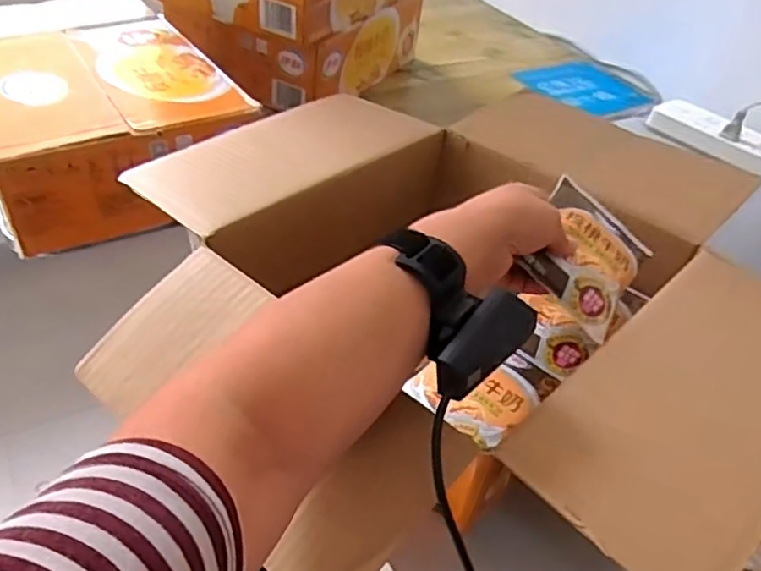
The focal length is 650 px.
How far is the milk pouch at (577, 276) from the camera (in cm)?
51.4
